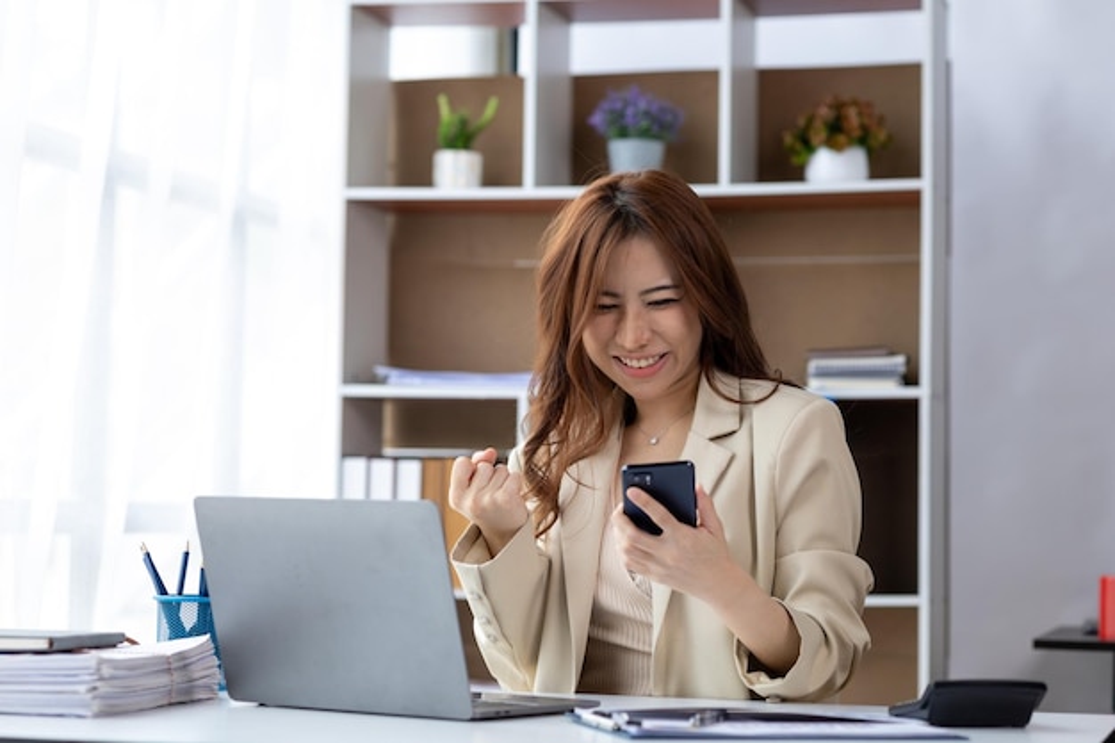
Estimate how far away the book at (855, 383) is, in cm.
400.4
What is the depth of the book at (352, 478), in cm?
415.2
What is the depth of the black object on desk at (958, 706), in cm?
169.7
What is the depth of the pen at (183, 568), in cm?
214.6
